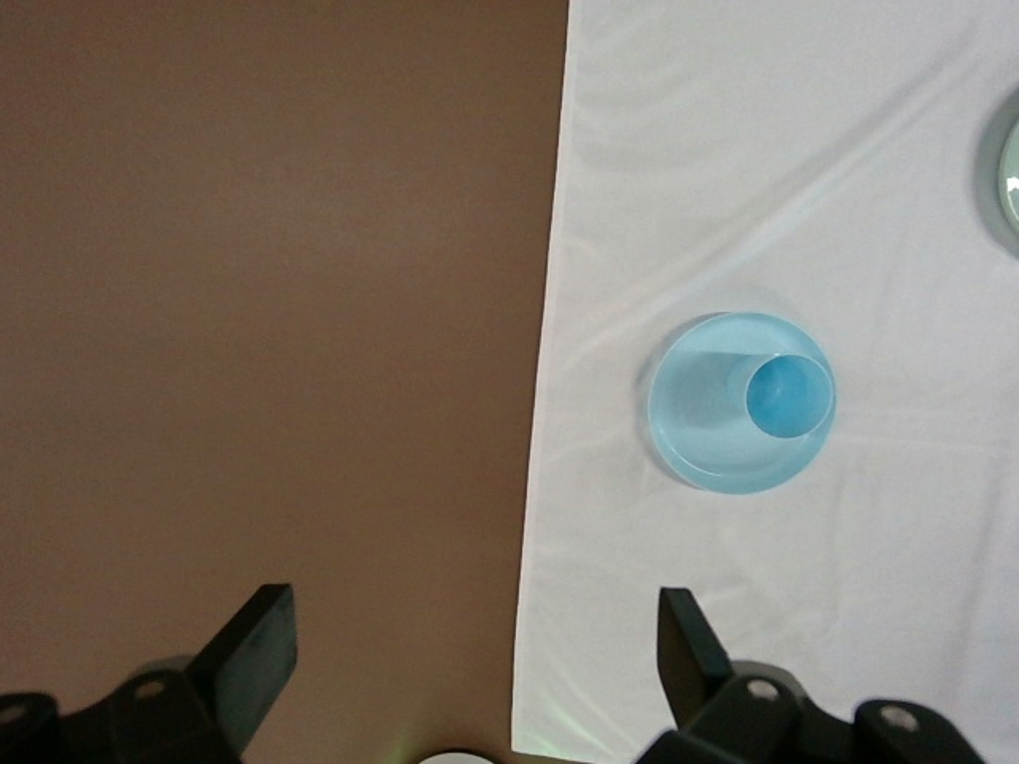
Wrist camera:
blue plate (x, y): column 693, row 432
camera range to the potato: No potato in view.
